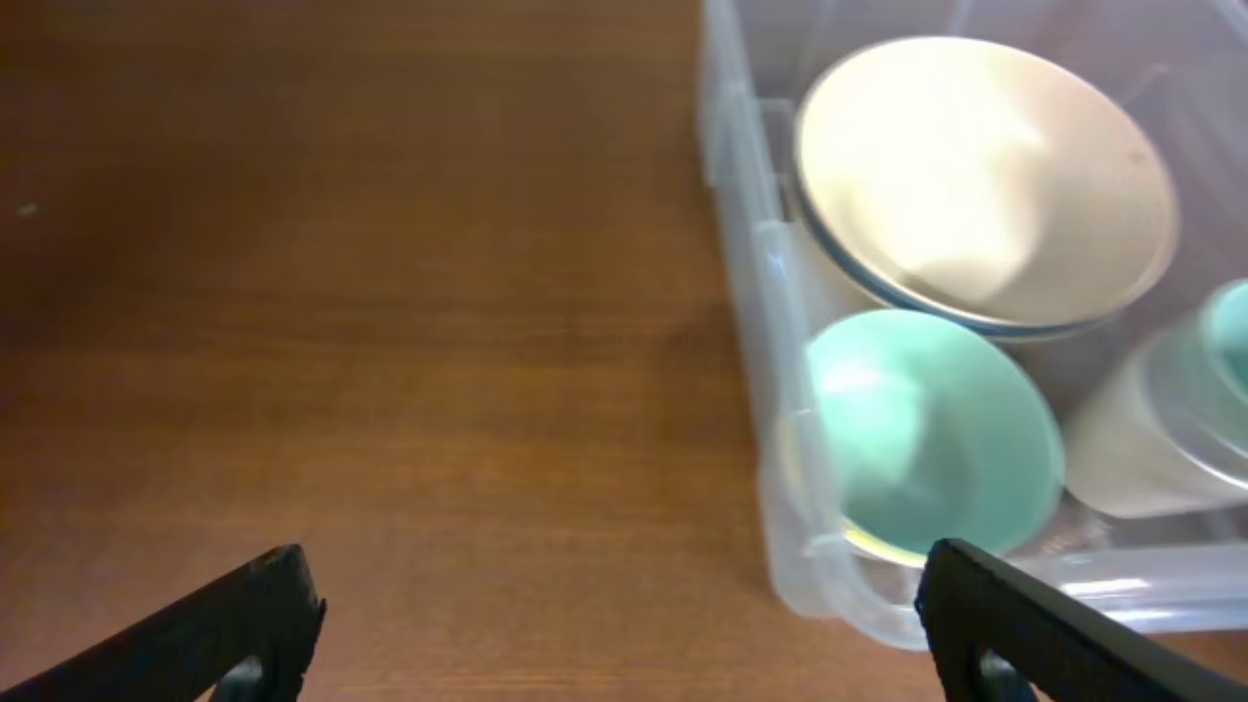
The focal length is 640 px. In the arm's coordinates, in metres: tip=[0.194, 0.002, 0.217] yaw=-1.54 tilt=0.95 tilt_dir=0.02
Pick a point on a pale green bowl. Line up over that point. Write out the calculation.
Pale green bowl: at (942, 435)
Going straight down, the gripper lands at: (611, 658)
Error right in the image ≈ 0.169 m
Error up in the image ≈ 0.105 m
Image right, in the arm's axes = (cos(yaw), sin(yaw)) = (cos(-1.54), sin(-1.54)) = (0.031, -1.000)
Image up, in the arm's axes = (-sin(yaw), cos(yaw)) = (1.000, 0.031)
Move = error right × image right + error up × image up = 0.169 × (0.031, -1.000) + 0.105 × (1.000, 0.031) = (0.110, -0.166) m
New position = tip + move = (0.194, 0.002) + (0.110, -0.166) = (0.304, -0.164) m
Distance to move = √(0.110² + (-0.166)²) = 0.199 m
Already lined up (within 0.02 m)? 0.199 ≥ 0.02, so no
